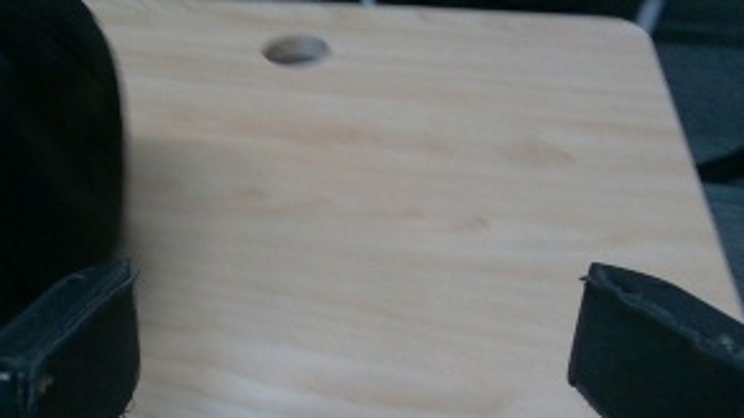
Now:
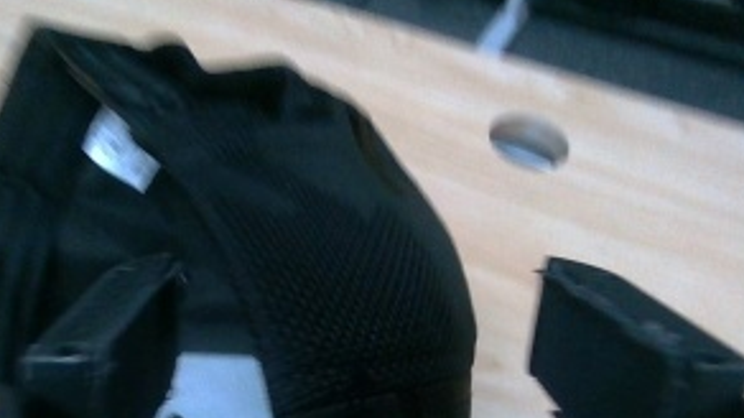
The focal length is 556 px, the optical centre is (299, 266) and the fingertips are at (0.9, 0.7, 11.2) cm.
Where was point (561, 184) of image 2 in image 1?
[322, 72]
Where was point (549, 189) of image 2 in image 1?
[311, 77]
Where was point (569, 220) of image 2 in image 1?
[327, 93]
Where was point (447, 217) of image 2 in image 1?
[221, 109]
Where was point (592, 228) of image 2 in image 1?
[346, 94]
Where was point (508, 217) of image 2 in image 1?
[276, 100]
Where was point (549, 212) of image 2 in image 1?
[311, 91]
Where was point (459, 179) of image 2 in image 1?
[237, 84]
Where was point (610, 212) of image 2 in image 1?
[361, 82]
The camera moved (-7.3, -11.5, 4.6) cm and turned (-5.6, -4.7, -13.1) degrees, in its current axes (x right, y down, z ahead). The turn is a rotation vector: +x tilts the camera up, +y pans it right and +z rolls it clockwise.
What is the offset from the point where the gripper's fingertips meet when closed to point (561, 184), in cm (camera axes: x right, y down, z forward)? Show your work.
Same point in image 1: (322, 72)
Lens distortion: small
Without the rotation = (322, 72) rotated by (5.6, 4.7, 13.1) degrees = (422, 23)
Shift in y = 23 - 184 = -161 px
Pixels from centre = 23 - 266 = -243 px
Depth = (focal length * move down - pixels from centre * move ahead) / shift = (556 * (-11.5) - (-243) * 4.6) / (-161) = (-6394 - (-1117.8)) / (-161) = -5276.2 / (-161) = 32.8 cm
Right of the camera = (x - centre x) * depth / focal length = (561 - 299) * 32.8 / 556 = 15.5 cm
Down from the camera = (y - centre y) * depth / focal length = (184 - 266) * 32.8 / 556 = -4.8 cm
From the fingertips = (right, down, depth) - fingertips = (15.5, -4.8, 32.8) - (0.9, 0.7, 11.2) = (14.6, -5.5, 21.6) cm
If I closed now, would that point be between the fingertips? no
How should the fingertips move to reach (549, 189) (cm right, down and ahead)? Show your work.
Same point in image 1: (311, 77)
Lens distortion: small
Without the rotation = (311, 77) rotated by (5.6, 4.7, 13.1) degrees = (409, 26)
Shift in y = 26 - 189 = -163 px
Pixels from centre = 26 - 266 = -240 px
Depth = (focal length * move down - pixels from centre * move ahead) / shift = (556 * (-11.5) - (-240) * 4.6) / (-163) = (-6394 - (-1104)) / (-163) = -5290 / (-163) = 32.5 cm
Right of the camera = (x - centre x) * depth / focal length = (549 - 299) * 32.5 / 556 = 14.6 cm
Down from the camera = (y - centre y) * depth / focal length = (189 - 266) * 32.5 / 556 = -4.5 cm
From the fingertips = (right, down, depth) - fingertips = (14.6, -4.5, 32.5) - (0.9, 0.7, 11.2) = (13.7, -5.2, 21.3) cm
If I closed now, would that point be between the fingertips? no
